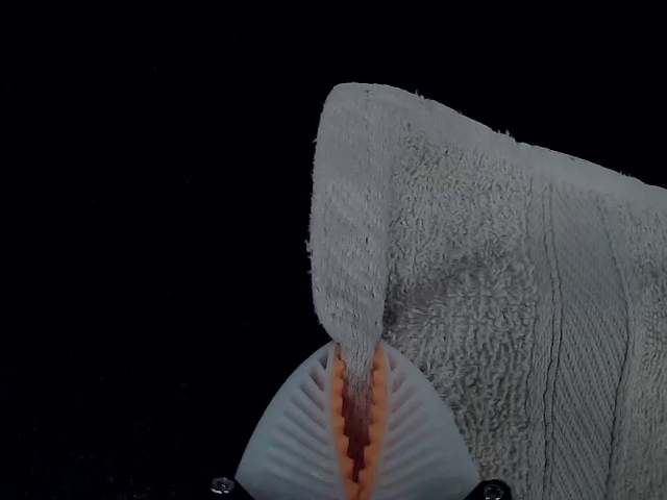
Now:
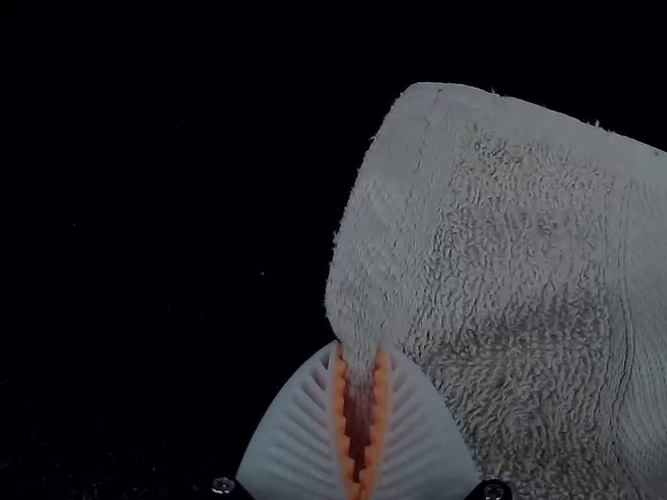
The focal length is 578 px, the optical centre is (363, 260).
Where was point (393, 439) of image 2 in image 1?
moved
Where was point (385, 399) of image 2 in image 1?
moved
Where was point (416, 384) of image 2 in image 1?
moved
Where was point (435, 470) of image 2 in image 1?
moved
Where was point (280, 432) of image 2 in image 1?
moved
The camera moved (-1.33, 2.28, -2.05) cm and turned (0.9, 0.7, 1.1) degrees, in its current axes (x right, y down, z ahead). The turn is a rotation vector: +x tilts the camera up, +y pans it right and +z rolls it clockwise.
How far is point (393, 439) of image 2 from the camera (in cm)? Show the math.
Match in image 1: it moved, so can't triangulate
Estimated depth ≈ 11.4 cm
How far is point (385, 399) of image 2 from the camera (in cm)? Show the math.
Match in image 1: it moved, so can't triangulate
Estimated depth ≈ 12.3 cm
